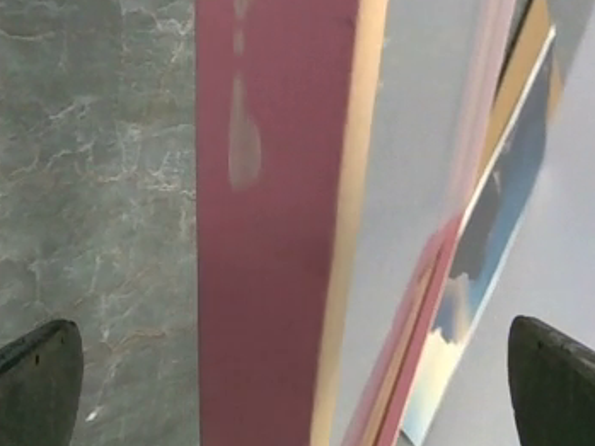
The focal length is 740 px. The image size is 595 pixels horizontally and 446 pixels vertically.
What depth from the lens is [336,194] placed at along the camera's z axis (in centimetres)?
9.4

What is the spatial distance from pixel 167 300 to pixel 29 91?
112 mm

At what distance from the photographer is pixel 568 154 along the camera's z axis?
94.4 cm

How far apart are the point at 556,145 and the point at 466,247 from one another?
333 mm

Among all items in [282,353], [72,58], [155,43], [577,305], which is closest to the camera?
[282,353]

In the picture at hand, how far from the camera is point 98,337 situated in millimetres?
247

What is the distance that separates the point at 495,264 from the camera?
881 millimetres

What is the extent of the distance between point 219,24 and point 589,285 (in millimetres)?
913

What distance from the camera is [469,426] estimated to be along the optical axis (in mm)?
948

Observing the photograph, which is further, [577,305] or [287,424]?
[577,305]

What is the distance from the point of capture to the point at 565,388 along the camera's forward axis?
11.3 cm

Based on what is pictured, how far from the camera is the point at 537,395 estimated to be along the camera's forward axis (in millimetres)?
124

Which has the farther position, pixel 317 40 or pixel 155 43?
pixel 155 43

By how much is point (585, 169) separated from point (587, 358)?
88.9cm

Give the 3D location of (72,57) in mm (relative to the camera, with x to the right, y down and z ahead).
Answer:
(-60, -44, 196)

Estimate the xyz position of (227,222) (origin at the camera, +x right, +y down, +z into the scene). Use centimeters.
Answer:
(-1.0, 0.0, 10.1)

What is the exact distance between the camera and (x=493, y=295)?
95.6cm

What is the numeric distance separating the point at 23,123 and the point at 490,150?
51.5 centimetres

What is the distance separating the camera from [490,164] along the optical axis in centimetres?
66.2

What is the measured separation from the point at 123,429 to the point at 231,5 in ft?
0.752

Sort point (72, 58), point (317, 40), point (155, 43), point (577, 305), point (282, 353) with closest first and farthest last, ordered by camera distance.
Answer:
1. point (317, 40)
2. point (282, 353)
3. point (72, 58)
4. point (155, 43)
5. point (577, 305)

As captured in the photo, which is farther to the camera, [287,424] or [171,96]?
[171,96]

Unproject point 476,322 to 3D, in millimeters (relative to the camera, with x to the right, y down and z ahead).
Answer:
(218, 122, 895)
